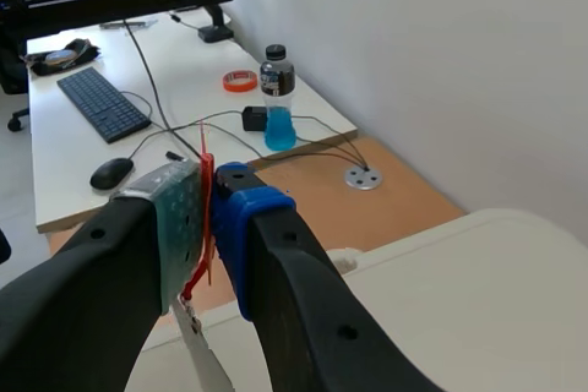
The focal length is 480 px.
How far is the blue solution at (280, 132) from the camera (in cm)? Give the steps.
Physical size ≈ 9.6 cm
Edges: (280, 107), (280, 151)
Size in the image = 151 − 107 = 44 px
Depth = focal length × physical size / size in the image = 480 × 9.6 / 44 = 104.7 cm
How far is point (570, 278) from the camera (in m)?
0.46
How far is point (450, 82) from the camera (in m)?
0.80
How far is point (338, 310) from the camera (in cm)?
6.9
